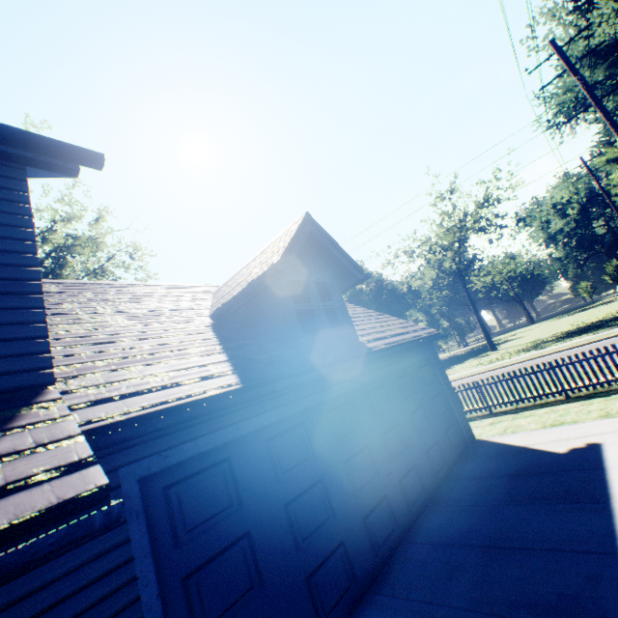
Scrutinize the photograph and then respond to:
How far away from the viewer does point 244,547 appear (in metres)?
3.77

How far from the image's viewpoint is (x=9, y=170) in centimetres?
364

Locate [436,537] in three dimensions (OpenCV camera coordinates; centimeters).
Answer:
(225, 402, 544)

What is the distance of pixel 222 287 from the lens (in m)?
9.46

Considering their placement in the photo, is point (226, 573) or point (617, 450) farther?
point (617, 450)

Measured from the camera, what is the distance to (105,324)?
566cm

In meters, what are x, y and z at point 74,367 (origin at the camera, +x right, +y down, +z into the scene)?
(-3.03, 0.76, 4.00)

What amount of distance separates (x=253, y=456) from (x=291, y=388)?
1265 millimetres

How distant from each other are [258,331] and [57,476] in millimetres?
4918

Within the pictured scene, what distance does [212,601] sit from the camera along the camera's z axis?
3326mm

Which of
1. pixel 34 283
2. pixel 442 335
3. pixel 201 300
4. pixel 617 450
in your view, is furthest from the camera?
pixel 442 335

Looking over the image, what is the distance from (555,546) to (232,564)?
14.4 ft

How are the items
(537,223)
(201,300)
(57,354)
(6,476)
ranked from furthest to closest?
(537,223) > (201,300) > (57,354) > (6,476)

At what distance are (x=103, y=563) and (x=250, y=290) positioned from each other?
4.36 meters

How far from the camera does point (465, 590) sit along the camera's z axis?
4090 mm

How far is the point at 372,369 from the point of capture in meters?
7.27

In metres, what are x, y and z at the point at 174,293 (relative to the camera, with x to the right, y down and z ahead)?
(-4.00, -0.47, 9.18)

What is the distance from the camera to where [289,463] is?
469 cm

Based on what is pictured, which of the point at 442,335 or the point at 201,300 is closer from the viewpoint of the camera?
the point at 201,300

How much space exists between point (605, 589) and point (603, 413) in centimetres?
648

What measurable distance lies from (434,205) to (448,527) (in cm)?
3594

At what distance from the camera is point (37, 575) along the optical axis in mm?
2537

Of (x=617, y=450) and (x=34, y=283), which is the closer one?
(x=34, y=283)
